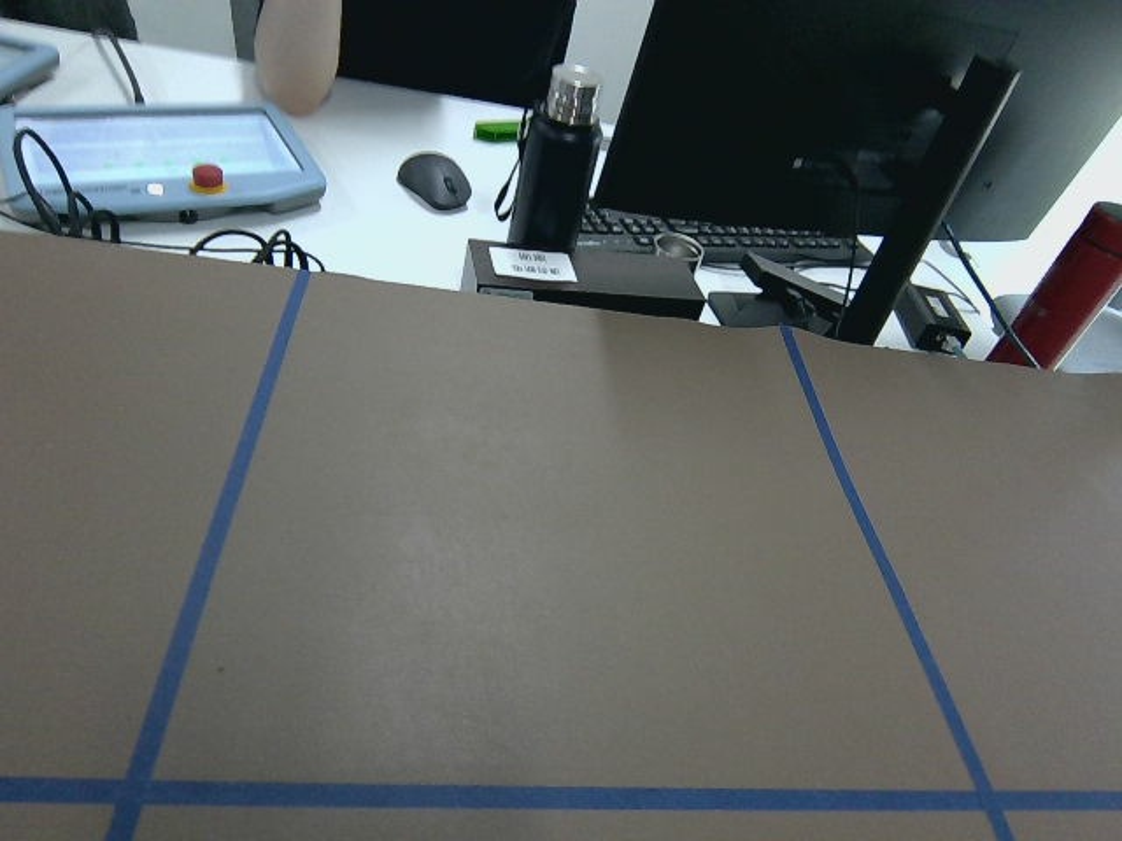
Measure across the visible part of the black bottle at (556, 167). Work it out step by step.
Physical size ≈ 16.9 cm
Opposite edges: (539, 249), (579, 66)
Size in pixels = sqrt((579 - 539)^2 + (249 - 66)^2) = 187 px
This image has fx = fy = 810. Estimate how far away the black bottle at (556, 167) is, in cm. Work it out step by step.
Depth = focal length * physical size / size in pixels = 810 * 16.9 / 187 = 73.2 cm
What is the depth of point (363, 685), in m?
0.38
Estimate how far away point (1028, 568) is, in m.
0.54
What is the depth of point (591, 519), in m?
0.49
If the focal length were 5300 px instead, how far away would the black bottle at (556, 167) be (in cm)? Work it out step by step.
Depth = focal length * physical size / size in pixels = 5300 * 16.9 / 187 = 479.0 cm
